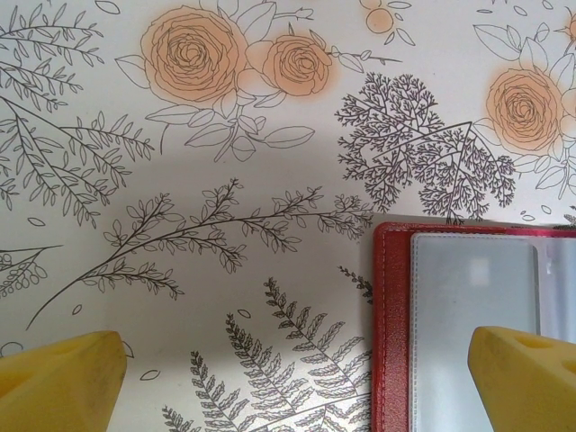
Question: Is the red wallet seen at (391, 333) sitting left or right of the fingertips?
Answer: right

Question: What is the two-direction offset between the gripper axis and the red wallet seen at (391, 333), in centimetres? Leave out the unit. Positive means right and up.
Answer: [3.7, -2.7]

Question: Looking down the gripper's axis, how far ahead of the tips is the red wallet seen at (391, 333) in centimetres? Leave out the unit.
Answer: 3.2

